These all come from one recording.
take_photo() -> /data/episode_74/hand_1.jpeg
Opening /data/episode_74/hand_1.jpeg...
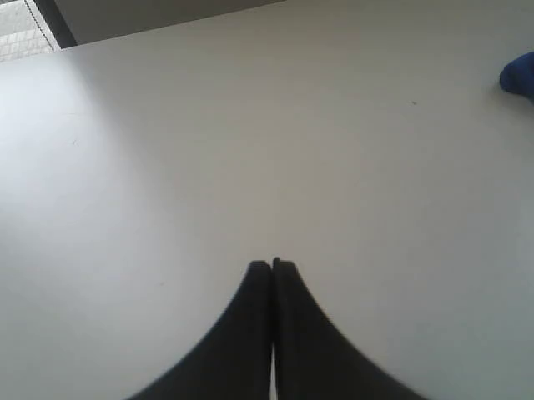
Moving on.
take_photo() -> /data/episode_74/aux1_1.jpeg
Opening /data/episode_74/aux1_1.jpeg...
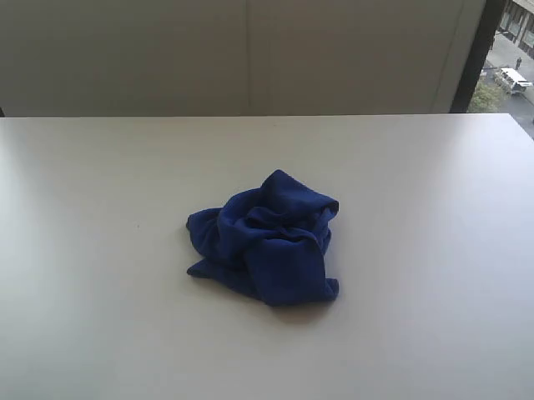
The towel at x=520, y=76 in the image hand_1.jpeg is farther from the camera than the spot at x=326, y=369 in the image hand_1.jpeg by 0.28 meters.
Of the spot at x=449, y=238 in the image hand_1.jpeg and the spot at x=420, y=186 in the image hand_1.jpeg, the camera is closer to the spot at x=449, y=238 in the image hand_1.jpeg.
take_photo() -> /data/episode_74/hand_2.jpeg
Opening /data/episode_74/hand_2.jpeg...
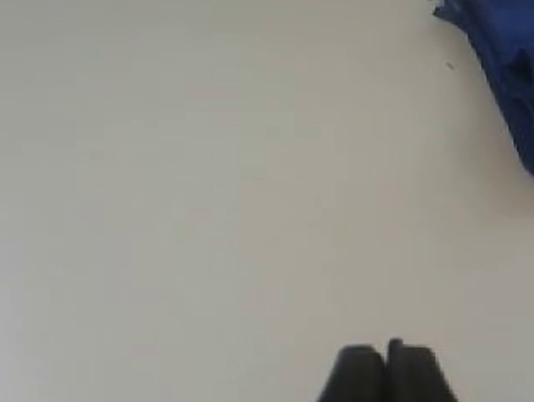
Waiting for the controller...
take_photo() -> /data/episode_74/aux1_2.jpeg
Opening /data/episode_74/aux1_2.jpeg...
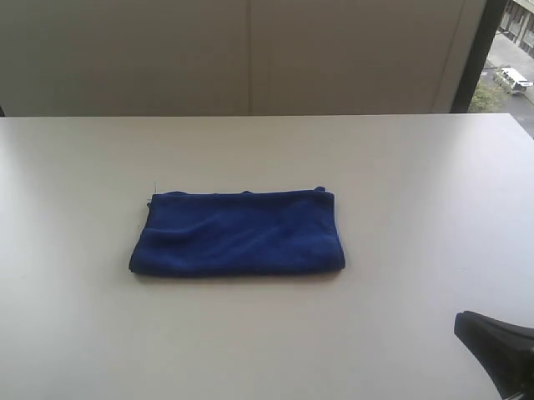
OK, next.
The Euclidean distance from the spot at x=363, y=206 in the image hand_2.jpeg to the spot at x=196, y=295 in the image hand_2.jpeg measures 0.07 meters.
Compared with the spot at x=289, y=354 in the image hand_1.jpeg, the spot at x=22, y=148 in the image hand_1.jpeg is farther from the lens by 0.37 meters.
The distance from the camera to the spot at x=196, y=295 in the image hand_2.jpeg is 0.30 meters.
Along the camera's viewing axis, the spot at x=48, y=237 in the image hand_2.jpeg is 0.33 meters out.
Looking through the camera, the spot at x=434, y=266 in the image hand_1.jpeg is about 0.24 meters away.
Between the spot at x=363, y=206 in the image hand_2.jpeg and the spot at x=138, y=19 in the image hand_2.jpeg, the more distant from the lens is the spot at x=138, y=19 in the image hand_2.jpeg.
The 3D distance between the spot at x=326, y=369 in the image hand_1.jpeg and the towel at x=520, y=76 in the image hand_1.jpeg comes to 0.37 meters.
